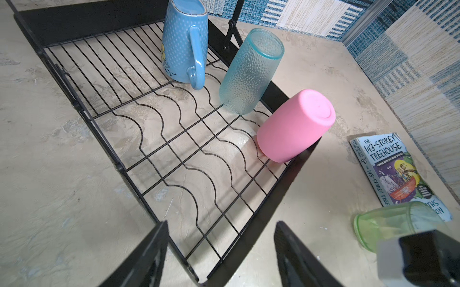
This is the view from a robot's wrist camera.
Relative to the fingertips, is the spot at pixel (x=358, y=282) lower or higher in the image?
The spot at pixel (x=358, y=282) is lower in the image.
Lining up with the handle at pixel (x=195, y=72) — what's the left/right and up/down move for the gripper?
Go 44 mm to the left and 61 mm up.
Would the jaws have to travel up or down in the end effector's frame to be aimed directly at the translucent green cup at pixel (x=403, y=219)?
To aim directly at the translucent green cup at pixel (x=403, y=219), the end effector must shift, in its own frame, down.
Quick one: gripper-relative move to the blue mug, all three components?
Head 58 mm to the left, 96 mm up and 219 mm forward.
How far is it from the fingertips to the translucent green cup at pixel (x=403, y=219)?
About 307 mm straight-line.
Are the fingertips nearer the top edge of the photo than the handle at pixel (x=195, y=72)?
No.
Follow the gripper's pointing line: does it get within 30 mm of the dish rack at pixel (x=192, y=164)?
no
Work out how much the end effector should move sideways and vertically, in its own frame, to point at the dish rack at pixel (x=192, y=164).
The sideways and vertical offset from the gripper's axis to the dish rack at pixel (x=192, y=164) is 47 mm to the left and 59 mm down.
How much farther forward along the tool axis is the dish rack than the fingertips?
145 mm along the approach axis.
